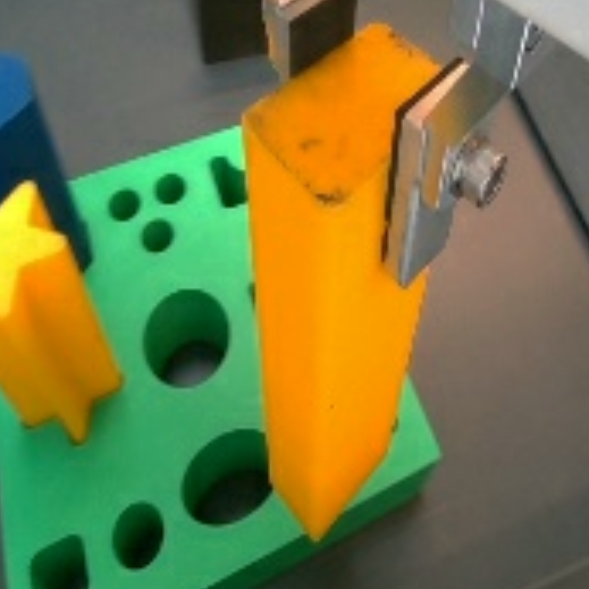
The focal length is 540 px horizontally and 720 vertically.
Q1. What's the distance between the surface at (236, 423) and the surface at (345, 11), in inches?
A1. 8.2 in

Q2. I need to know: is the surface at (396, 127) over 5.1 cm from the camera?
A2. yes

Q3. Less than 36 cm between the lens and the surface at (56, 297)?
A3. yes

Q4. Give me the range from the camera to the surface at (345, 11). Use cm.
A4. 13.9 cm

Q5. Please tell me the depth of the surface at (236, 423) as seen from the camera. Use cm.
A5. 30.8 cm

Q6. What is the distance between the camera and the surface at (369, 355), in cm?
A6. 16.8 cm

